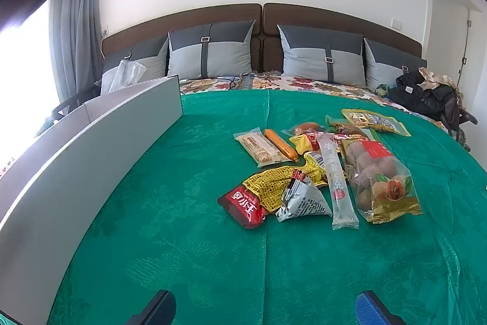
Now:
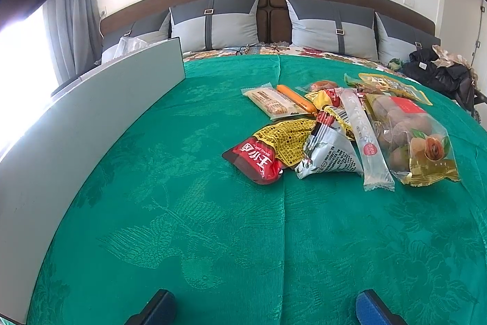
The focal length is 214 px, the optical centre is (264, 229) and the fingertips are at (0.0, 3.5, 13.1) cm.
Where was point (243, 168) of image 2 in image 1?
[234, 213]
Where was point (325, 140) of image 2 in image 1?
[298, 192]
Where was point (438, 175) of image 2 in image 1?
[400, 211]
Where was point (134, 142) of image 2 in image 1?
[140, 181]
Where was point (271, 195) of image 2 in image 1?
[256, 236]
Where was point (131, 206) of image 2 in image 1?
[143, 240]
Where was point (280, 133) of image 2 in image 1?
[264, 183]
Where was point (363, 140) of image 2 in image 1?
[333, 185]
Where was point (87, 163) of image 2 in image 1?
[99, 197]
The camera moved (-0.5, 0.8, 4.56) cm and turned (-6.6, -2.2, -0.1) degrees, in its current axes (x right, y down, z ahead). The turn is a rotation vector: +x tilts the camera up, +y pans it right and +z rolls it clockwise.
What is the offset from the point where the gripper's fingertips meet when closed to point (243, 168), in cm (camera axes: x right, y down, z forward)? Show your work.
Match in image 1: (234, 213)
Lens distortion: too large to triangulate
Depth by eye ≈ 15.9 cm
Right of the camera ≈ -1.6 cm
Down from the camera ≈ -4.8 cm
From the fingertips = (right, down, depth) - fingertips = (-1.6, -4.8, 15.9) - (0.0, 3.5, 13.1) = (-1.6, -8.3, 2.8) cm
Between the fingers? no
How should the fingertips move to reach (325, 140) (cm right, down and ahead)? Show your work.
Match in image 1: (298, 192)
Lens distortion: too large to triangulate
Depth by eye ≈ 13.7 cm
Right of the camera ≈ 4.3 cm
Down from the camera ≈ -6.3 cm
From the fingertips = (right, down, depth) - fingertips = (4.3, -6.3, 13.7) - (0.0, 3.5, 13.1) = (4.3, -9.8, 0.6) cm
Between the fingers? no
